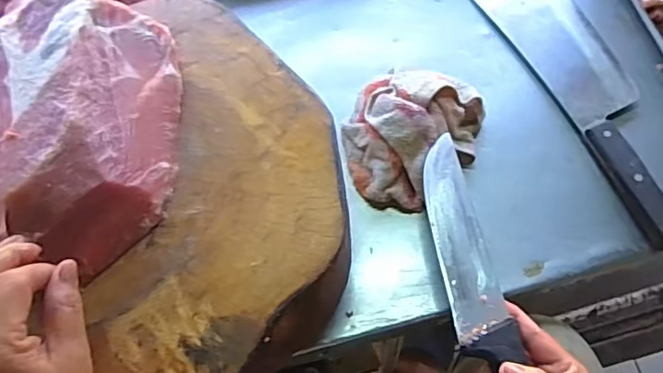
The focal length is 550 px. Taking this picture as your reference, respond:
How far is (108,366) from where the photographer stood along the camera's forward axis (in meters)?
0.400

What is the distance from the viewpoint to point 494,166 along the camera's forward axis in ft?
1.820

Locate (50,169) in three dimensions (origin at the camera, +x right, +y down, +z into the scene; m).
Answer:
(-0.189, -0.010, 0.389)

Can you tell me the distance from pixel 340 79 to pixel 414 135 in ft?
0.414

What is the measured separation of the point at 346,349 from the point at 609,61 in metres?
0.843

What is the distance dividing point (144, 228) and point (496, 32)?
1.394 feet

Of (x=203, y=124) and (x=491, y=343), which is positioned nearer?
(x=491, y=343)

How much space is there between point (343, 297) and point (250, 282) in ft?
0.391

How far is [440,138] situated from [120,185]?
0.937 ft

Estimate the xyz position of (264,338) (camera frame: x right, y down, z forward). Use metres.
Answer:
(-0.049, 0.113, 0.404)

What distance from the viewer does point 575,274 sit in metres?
0.506

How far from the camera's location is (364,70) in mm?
615

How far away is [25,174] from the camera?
0.384 metres

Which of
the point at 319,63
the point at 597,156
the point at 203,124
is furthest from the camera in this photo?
the point at 319,63

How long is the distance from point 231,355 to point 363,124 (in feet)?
0.854

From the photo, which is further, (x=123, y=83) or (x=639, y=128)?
(x=639, y=128)

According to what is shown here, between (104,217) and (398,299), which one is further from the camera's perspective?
(398,299)

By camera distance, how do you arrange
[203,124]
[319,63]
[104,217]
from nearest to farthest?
1. [104,217]
2. [203,124]
3. [319,63]

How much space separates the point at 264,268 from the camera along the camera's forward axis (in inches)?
16.70

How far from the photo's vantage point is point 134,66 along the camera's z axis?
1.507ft

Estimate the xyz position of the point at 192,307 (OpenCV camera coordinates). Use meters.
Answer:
(-0.103, 0.091, 0.414)

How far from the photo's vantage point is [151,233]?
17.46 inches

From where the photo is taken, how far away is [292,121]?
1.568 ft
